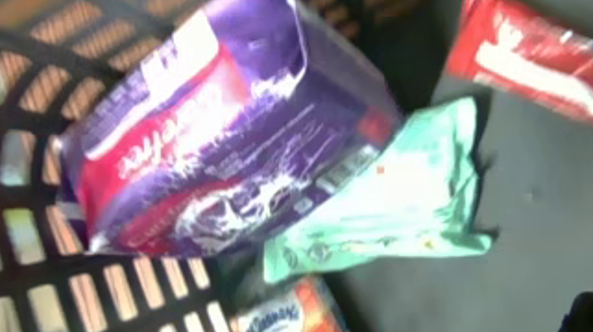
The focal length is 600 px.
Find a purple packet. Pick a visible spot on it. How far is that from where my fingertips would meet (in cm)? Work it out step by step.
Where the fingertips would meet: at (265, 325), depth ≈ 9.5 cm
Purple packet: at (252, 115), depth ≈ 21.9 cm
Ahead = object depth - fingertip depth = 21.9 - 9.5 = 12.4 cm
Right of the fingertips ≈ -0.6 cm
Down from the fingertips ≈ -3.3 cm
Total distance = sqrt(ahead^2 + right^2 + down^2) = sqrt(12.4^2 + (-0.6)^2 + (-3.3)^2) = 12.8 cm
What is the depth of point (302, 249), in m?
0.32
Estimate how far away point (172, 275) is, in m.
0.32
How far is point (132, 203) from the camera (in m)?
0.23
